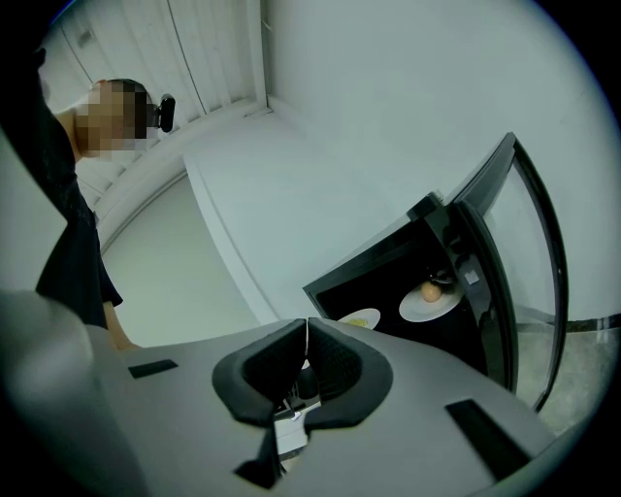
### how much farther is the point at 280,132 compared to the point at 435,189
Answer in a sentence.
Compared with the point at 435,189, the point at 280,132 is farther from the lens by 0.528 metres.

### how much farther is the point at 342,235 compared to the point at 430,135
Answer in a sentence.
Compared with the point at 430,135, the point at 342,235 is farther from the lens by 0.463 metres.

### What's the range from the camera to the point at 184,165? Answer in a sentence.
The distance between the camera and the point at 184,165 comes out to 1.078 metres.

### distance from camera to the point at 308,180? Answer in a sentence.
The point at 308,180 has a depth from the camera of 0.988 metres.

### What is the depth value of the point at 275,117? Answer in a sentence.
The point at 275,117 sits 1.166 metres from the camera.

